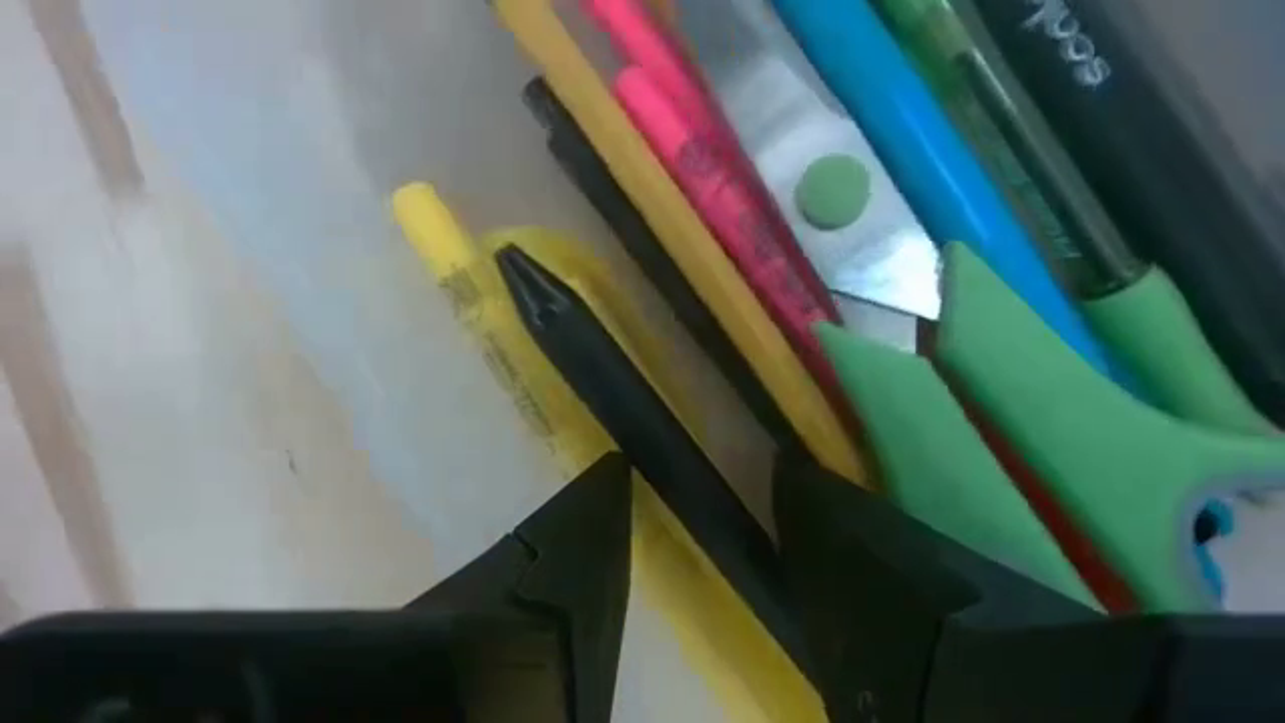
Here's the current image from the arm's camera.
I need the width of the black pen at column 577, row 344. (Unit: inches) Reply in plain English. It measures about 0.4 in.
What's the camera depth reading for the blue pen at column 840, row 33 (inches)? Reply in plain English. Estimated at 3.9 in.
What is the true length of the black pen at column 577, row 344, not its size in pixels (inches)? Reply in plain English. It measures roughly 3.0 in.
